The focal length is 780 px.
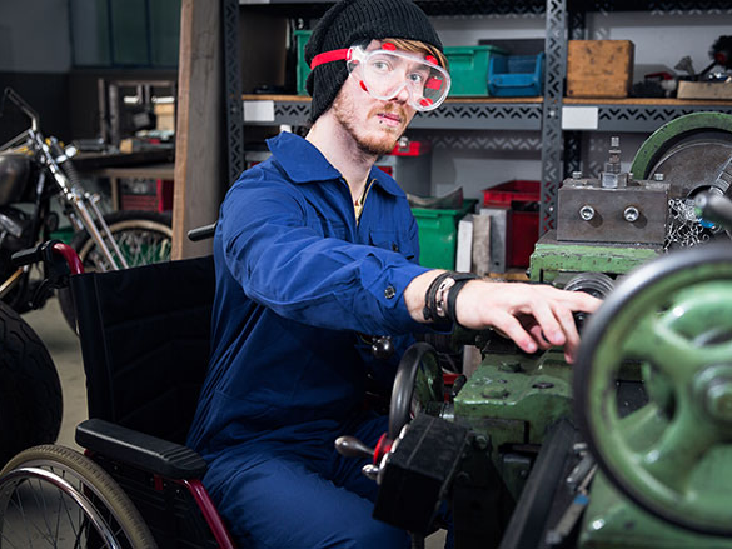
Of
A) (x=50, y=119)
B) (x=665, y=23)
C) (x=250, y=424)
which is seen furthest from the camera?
(x=50, y=119)

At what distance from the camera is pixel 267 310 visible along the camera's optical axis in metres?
1.36

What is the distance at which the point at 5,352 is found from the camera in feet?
6.45

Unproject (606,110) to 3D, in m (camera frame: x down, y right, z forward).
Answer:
(-0.59, 0.86, 2.81)

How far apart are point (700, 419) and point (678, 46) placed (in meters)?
2.99

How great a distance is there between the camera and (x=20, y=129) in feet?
24.5

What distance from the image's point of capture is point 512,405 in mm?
989

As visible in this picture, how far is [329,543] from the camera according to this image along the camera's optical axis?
119 cm

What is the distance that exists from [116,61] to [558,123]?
656cm

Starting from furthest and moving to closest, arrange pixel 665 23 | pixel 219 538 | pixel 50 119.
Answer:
pixel 50 119, pixel 665 23, pixel 219 538

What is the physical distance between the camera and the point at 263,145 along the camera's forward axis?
352cm

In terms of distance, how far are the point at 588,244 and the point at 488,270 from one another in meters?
1.68

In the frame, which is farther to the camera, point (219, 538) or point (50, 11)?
point (50, 11)

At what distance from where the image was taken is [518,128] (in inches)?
115

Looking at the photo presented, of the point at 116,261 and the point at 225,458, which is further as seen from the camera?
the point at 116,261

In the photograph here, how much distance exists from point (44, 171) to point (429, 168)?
69.0 inches

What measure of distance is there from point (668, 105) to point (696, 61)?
625mm

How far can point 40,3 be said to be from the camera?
8.08 metres

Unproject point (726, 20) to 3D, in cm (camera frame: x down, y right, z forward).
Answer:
(-102, 144, 313)

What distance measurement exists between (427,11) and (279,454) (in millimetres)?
2660

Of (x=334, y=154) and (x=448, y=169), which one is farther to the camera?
(x=448, y=169)

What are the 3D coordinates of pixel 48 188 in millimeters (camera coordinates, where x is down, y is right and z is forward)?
(-390, -1434, 3524)

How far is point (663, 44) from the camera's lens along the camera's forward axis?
325 centimetres
